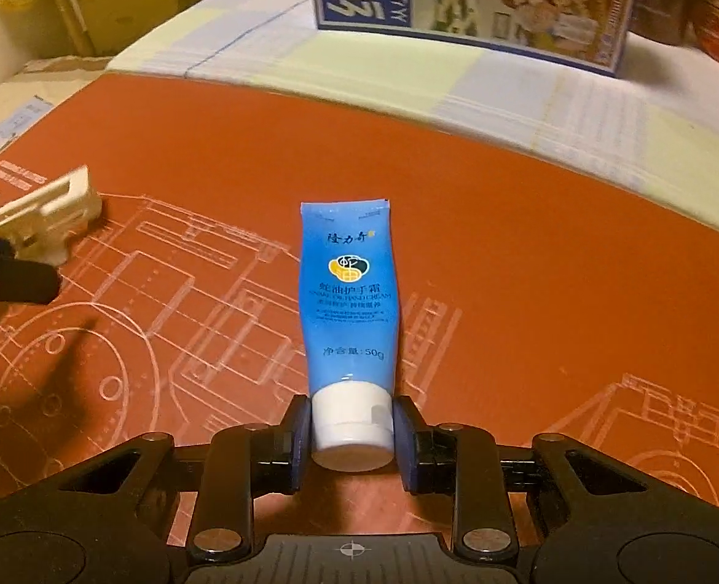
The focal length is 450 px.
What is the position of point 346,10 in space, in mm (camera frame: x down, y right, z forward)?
(-250, -10, 355)

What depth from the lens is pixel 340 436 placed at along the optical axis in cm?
12.2

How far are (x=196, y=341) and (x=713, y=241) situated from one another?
0.952 feet

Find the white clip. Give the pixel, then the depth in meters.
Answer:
[46,214], 0.211 meters

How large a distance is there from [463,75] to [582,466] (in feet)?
1.024

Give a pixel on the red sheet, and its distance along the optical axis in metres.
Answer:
(538, 254), 0.215 metres

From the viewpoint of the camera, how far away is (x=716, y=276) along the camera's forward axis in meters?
0.202

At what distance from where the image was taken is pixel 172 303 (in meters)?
0.205

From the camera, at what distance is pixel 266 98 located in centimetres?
31.3

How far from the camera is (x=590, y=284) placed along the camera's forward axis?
20.3 cm

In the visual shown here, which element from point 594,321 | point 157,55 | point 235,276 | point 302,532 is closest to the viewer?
point 302,532

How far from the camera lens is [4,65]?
110.0 cm

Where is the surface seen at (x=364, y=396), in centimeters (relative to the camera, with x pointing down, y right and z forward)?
(3.0, 0.1, 13.1)

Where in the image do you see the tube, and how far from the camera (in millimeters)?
(350, 291), 167 millimeters

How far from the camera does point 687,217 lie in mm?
230

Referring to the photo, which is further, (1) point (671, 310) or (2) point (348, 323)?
(1) point (671, 310)

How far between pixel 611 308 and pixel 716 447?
8.4 centimetres

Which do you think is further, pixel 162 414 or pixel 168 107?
pixel 168 107

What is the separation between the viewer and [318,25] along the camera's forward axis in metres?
0.377

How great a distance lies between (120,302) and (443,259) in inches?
6.23
